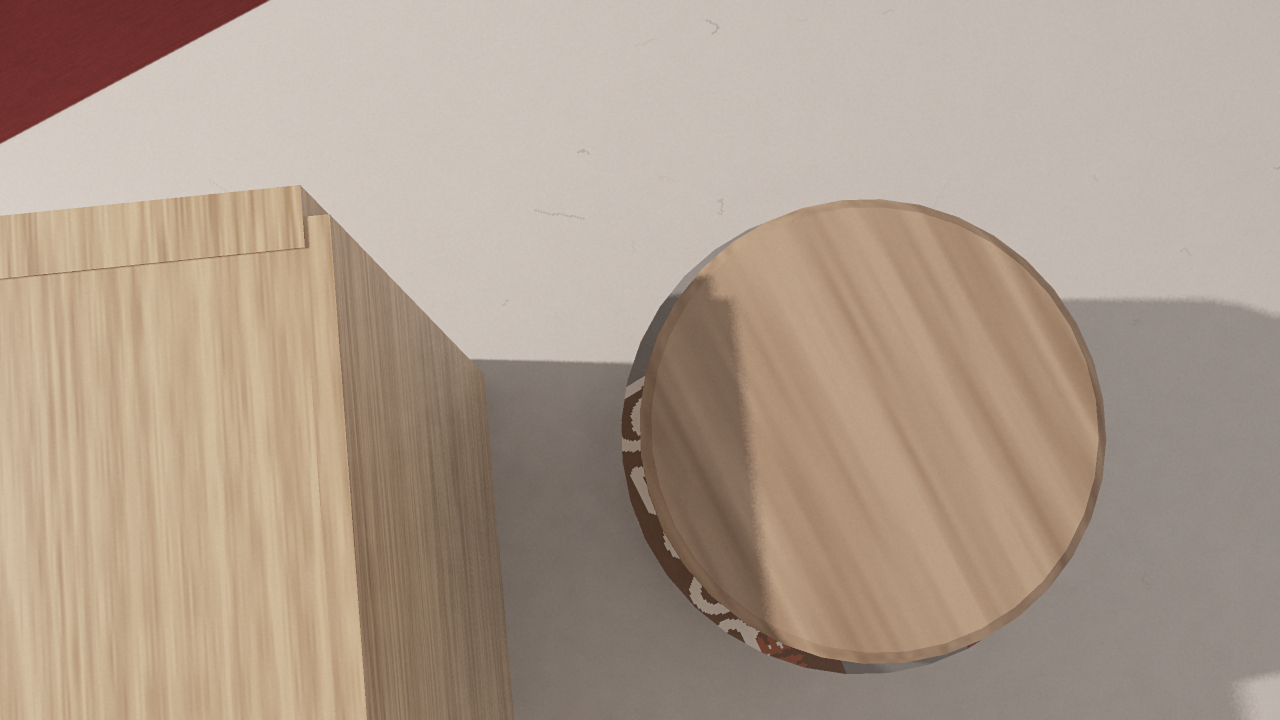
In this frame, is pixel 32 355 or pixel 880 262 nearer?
pixel 32 355

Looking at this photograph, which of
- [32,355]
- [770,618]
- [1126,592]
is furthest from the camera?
[1126,592]

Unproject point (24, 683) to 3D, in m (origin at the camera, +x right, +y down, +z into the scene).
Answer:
(-0.078, 0.041, 0.166)

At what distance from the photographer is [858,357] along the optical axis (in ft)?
0.733

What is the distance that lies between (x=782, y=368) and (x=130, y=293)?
106 millimetres

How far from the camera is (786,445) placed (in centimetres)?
22.2

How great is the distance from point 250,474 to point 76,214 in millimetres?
42

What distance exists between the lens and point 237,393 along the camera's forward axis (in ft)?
0.560

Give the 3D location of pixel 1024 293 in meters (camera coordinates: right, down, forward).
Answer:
(0.066, -0.012, 0.225)

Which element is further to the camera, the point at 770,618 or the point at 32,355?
the point at 770,618

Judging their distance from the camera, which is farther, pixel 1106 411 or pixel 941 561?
pixel 1106 411

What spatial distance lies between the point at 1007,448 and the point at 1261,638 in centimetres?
15.5

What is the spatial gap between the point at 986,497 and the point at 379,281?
107 mm

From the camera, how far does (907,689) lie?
328 millimetres

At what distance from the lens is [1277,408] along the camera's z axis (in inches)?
13.30

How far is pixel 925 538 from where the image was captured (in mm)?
219

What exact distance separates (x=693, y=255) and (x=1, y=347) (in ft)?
0.657

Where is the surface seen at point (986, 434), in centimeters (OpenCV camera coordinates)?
(5.9, 1.3, 22.2)

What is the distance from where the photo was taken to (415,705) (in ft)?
0.651

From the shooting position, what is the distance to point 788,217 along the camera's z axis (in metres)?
0.228

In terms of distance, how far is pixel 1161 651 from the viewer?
329mm

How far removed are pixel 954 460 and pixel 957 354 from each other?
18 mm

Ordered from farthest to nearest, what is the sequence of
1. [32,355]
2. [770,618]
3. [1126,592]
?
[1126,592] → [770,618] → [32,355]
